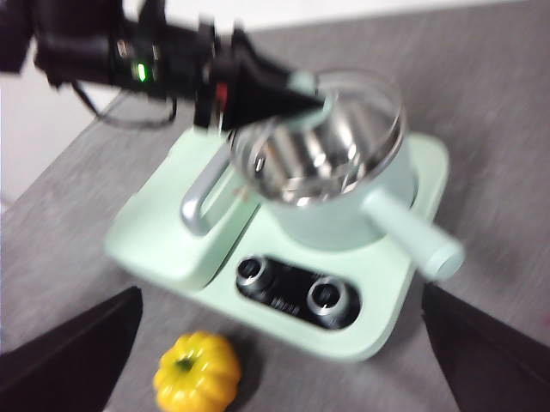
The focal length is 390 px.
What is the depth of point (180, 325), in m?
0.461
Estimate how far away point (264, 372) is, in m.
0.388
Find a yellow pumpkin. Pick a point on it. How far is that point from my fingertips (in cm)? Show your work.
Where the fingertips would meet: pixel (285, 297), depth ≈ 12.3 cm
Yellow pumpkin: pixel (198, 377), depth ≈ 35.6 cm
Forward = object depth - fingertip depth = 35.6 - 12.3 = 23.3 cm
Right of the fingertips ≈ -7.8 cm
Down from the fingertips ≈ 12.9 cm
Distance = sqrt(forward^2 + right^2 + down^2) = sqrt(23.3^2 + (-7.8)^2 + 12.9^2) = 27.8 cm
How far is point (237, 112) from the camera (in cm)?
31.9
